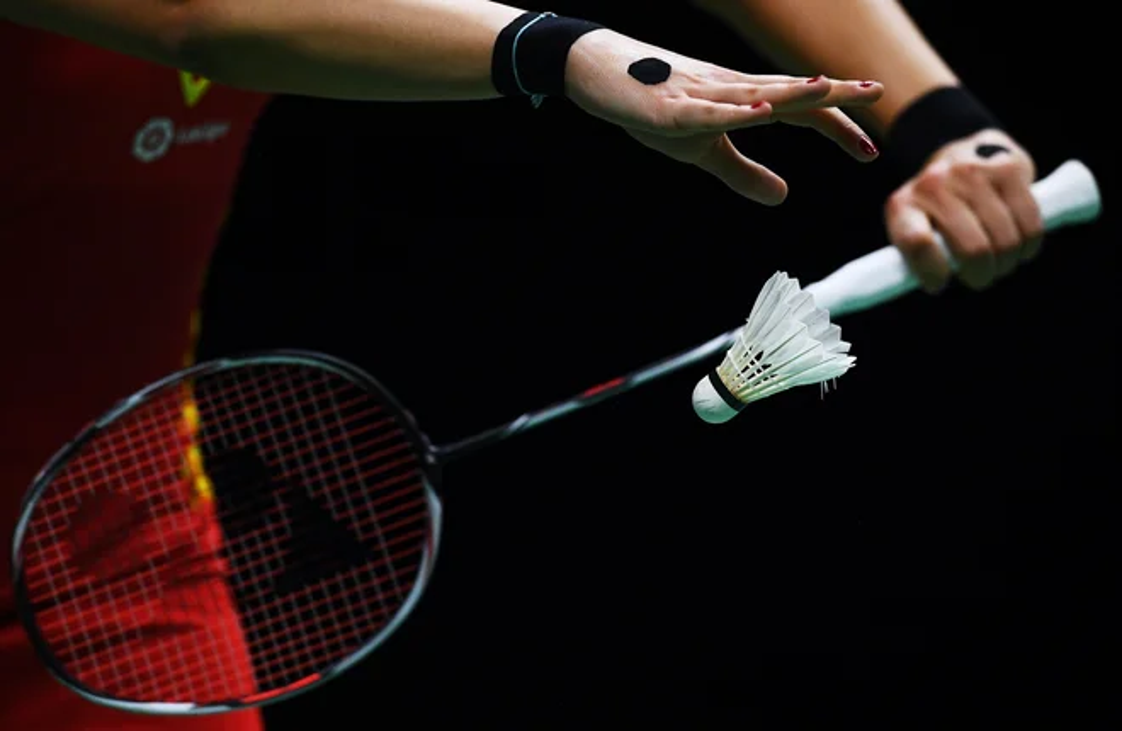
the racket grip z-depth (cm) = 110
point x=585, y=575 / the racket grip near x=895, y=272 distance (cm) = 70
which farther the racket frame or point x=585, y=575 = point x=585, y=575
